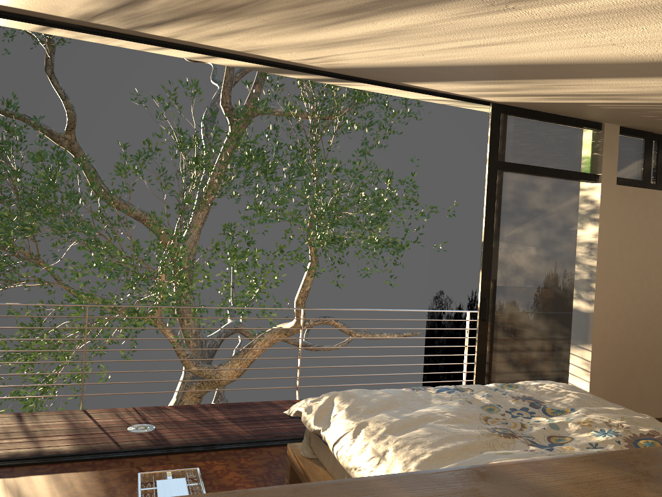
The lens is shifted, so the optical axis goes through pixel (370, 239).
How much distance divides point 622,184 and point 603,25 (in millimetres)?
3178

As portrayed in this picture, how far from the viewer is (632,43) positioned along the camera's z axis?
83.9 inches

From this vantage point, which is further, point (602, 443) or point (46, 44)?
point (46, 44)

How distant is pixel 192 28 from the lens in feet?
9.57

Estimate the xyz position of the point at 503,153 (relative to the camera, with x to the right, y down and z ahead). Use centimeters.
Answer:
(102, -66, 437)

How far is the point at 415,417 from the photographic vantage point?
2516mm

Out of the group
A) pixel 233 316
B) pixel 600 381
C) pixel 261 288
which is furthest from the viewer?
pixel 233 316

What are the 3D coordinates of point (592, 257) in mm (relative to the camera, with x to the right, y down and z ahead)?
(1830, 148, 4721)

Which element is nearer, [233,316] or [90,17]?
[90,17]

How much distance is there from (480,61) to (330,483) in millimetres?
2388

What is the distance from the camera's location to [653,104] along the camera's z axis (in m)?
3.47

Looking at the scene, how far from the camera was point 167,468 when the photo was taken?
327cm

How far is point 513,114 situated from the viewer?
4.39 metres

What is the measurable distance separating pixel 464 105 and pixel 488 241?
129cm

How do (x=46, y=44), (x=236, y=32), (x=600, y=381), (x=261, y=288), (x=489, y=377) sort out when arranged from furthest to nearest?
(x=46, y=44) > (x=261, y=288) > (x=600, y=381) > (x=489, y=377) > (x=236, y=32)

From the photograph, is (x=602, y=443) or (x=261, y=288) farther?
(x=261, y=288)

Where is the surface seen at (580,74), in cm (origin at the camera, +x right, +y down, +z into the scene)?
(104, -82, 283)

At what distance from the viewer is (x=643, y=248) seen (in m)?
4.89

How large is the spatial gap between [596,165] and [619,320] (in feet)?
4.32

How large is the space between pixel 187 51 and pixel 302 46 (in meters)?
0.95

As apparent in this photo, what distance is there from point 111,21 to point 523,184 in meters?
3.01

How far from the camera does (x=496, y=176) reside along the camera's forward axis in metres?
4.34

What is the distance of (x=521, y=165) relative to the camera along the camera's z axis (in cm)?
443
